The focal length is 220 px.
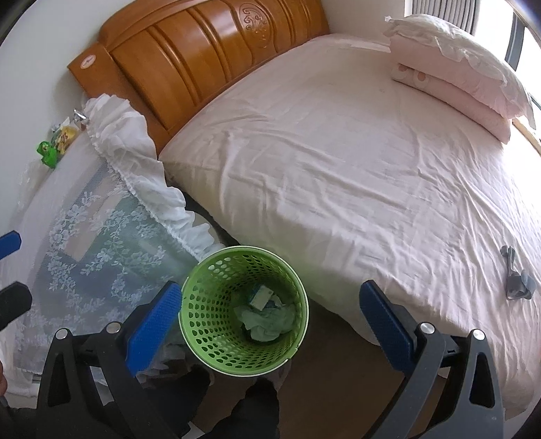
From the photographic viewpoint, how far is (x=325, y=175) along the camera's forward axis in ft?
1.69

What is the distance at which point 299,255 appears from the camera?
44.9cm

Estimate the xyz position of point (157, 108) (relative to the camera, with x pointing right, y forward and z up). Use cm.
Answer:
(-39.7, 61.1, 39.5)

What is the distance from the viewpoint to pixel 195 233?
18.01 inches

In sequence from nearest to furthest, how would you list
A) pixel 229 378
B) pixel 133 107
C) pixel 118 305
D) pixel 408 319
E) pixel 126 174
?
pixel 408 319, pixel 126 174, pixel 118 305, pixel 133 107, pixel 229 378

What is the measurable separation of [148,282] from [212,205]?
0.26 meters

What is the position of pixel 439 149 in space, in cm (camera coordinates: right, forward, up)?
(53.2, 49.8, 22.2)

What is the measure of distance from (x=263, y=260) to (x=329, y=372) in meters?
0.66

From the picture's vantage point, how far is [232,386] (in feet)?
2.42

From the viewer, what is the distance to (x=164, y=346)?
54.7 centimetres

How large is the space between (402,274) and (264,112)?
625mm

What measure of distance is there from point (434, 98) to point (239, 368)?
1148 mm

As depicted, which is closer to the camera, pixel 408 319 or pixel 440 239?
pixel 408 319

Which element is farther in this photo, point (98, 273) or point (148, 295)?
point (148, 295)

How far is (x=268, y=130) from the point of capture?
0.62 m

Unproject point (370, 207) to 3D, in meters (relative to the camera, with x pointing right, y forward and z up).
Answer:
(0.230, 0.459, 0.029)

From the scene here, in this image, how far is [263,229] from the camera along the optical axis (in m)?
0.49

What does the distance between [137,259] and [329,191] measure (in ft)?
1.44

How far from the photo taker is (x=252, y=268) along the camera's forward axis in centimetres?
53.6

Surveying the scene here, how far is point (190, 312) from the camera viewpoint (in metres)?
0.42

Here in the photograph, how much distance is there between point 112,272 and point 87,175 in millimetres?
187

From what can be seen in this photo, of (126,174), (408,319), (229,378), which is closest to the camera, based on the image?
(408,319)

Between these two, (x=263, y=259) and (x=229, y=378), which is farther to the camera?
(x=229, y=378)
